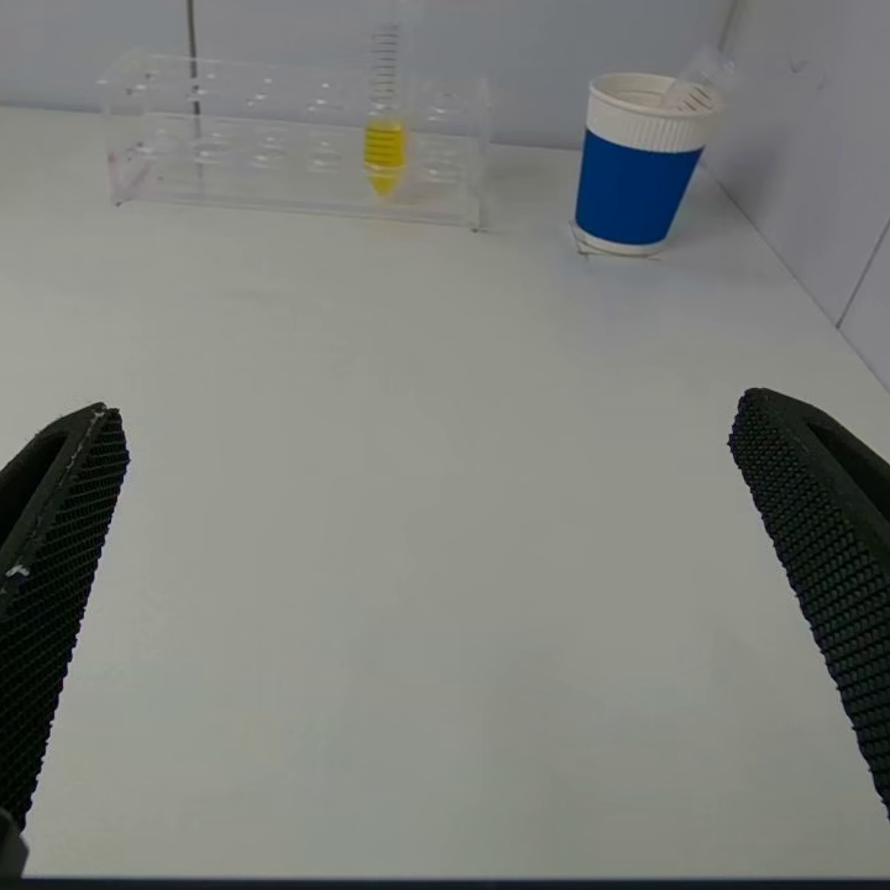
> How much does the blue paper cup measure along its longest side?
111mm.
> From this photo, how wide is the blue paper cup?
63mm.
